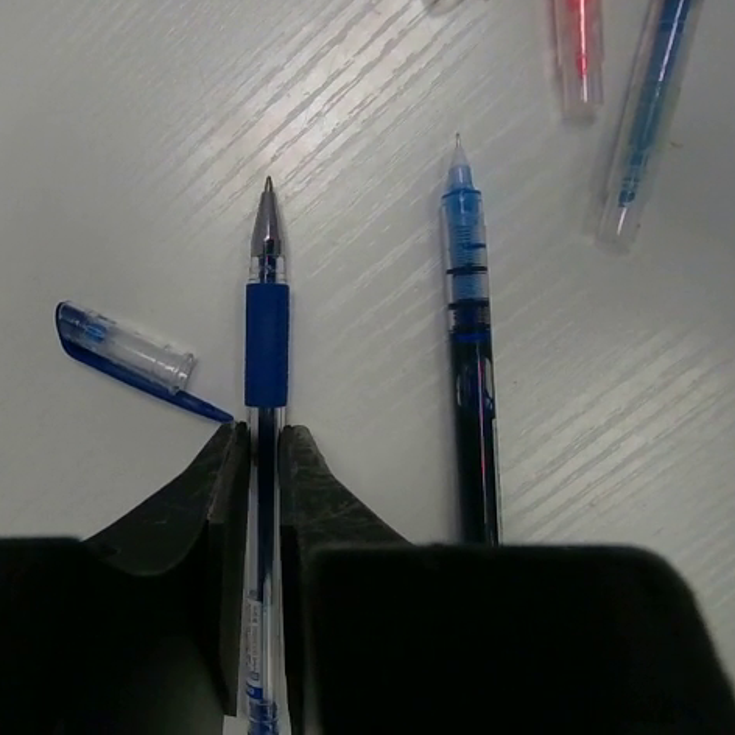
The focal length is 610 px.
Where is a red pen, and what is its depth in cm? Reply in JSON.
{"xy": [584, 49], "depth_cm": 13.8}
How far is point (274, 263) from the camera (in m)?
0.144
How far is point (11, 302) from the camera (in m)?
0.156
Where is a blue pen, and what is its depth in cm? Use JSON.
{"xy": [675, 11], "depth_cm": 13.5}
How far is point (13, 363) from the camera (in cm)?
15.7
